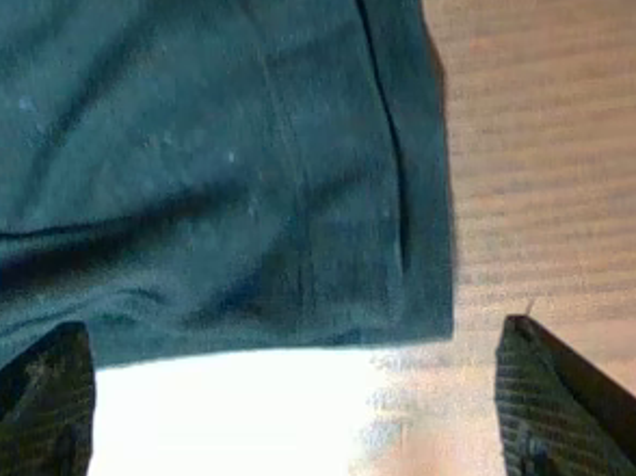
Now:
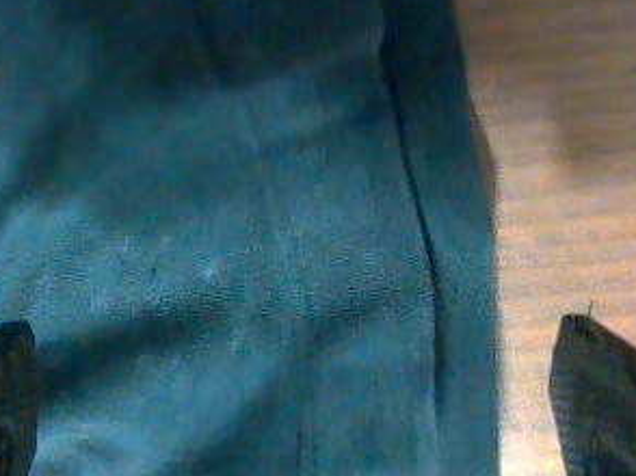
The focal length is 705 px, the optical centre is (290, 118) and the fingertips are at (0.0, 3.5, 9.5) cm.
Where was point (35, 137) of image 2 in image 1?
[102, 56]
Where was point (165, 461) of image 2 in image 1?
[202, 301]
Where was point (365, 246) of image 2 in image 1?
[345, 131]
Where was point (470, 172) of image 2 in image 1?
[424, 76]
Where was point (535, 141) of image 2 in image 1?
[473, 55]
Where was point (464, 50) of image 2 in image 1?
out of view
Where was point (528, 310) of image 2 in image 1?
[473, 187]
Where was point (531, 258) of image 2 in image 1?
[474, 145]
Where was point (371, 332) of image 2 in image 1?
[351, 195]
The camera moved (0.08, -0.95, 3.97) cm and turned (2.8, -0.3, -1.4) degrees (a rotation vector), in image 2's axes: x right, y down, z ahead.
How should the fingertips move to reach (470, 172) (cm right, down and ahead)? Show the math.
Match in image 1: (424, 76)
Lens distortion: small
Without the rotation = (424, 76) rotated by (-2.8, 0.3, 1.4) degrees = (428, 114)
Disparity in y = 114 - 172 = -58 px
Pixels from centre = 114 - 118 = -4 px
Depth = (focal length · move down - pixels from centre · move ahead) / disparity = (705 · (-0.95) - (-4) · 3.97) / (-58) = (-669.75 - (-15.88)) / (-58) = -653.87 / (-58) = 11.3 cm
Right of the camera = (x - centre x) · depth / focal length = (470 - 290) · 11.3 / 705 = 2.9 cm
Down from the camera = (y - centre y) · depth / focal length = (172 - 118) · 11.3 / 705 = 0.9 cm
Offset = (right, down, depth) - fingertips = (2.9, 0.9, 11.3) - (0.0, 3.5, 9.5) = (2.9, -2.6, 1.8) cm
Is that point where the fingertips would close? no
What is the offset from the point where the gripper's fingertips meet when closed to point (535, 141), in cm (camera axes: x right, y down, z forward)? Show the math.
Match in image 1: (473, 55)
Lens distortion: small
Without the rotation = (473, 55) rotated by (-2.8, 0.3, 1.4) degrees = (477, 94)
Disparity in x = 477 - 535 = -58 px
Pixels from centre = 477 - 290 = 187 px
Depth = (focal length · move right - pixels from centre · move ahead) / disparity = (705 · 0.08 - 187 · 3.97) / (-58) = (56.4 - 742.39) / (-58) = -685.99 / (-58) = 11.8 cm
Right of the camera = (x - centre x) · depth / focal length = (535 - 290) · 11.8 / 705 = 4.1 cm
Down from the camera = (y - centre y) · depth / focal length = (141 - 118) · 11.8 / 705 = 0.4 cm
Offset = (right, down, depth) - fingertips = (4.1, 0.4, 11.8) - (0.0, 3.5, 9.5) = (4.1, -3.1, 2.3) cm
Is that point where the fingertips would close? no
